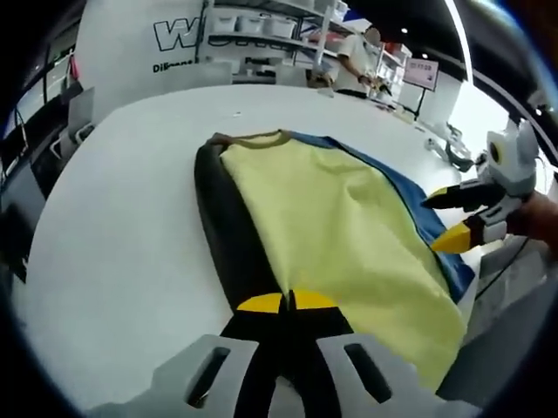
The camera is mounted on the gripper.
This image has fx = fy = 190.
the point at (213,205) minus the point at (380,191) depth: -61 mm
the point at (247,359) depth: 47 mm
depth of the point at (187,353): 45 mm
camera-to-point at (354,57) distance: 1093 mm
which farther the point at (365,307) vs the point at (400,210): the point at (400,210)
